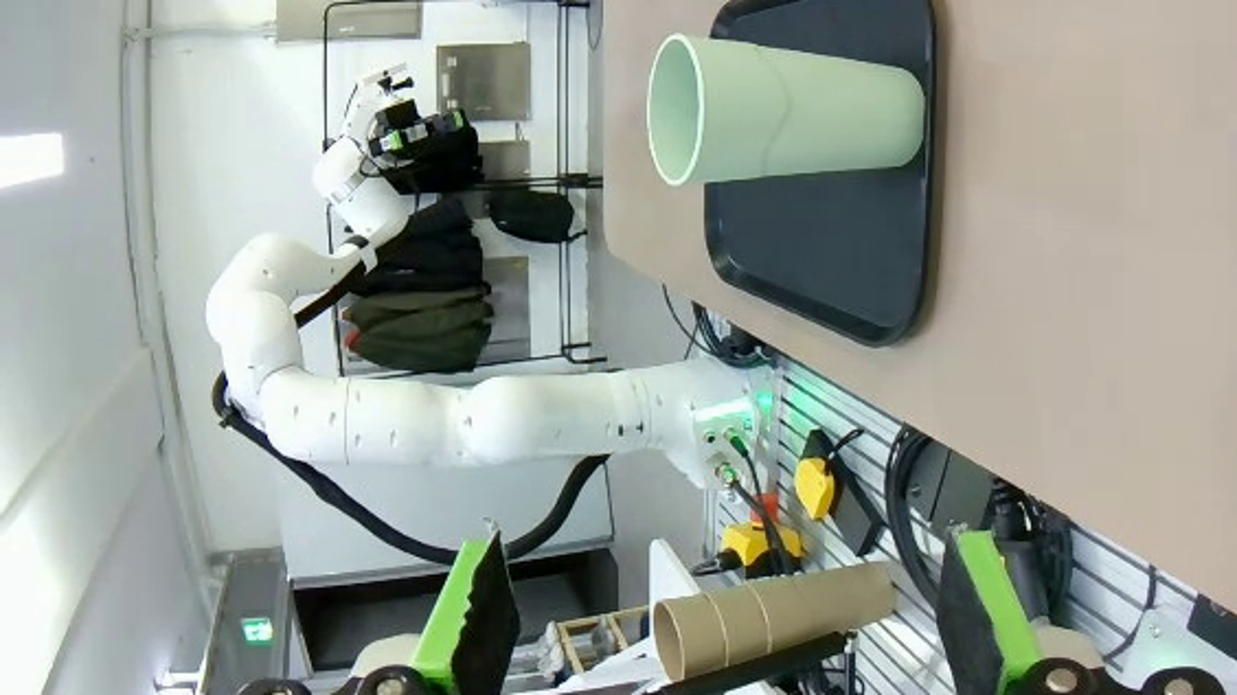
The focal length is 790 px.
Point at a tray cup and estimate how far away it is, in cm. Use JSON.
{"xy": [788, 110], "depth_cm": 42.5}
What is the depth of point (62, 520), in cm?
238.7
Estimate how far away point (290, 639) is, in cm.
430.7
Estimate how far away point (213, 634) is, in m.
3.757
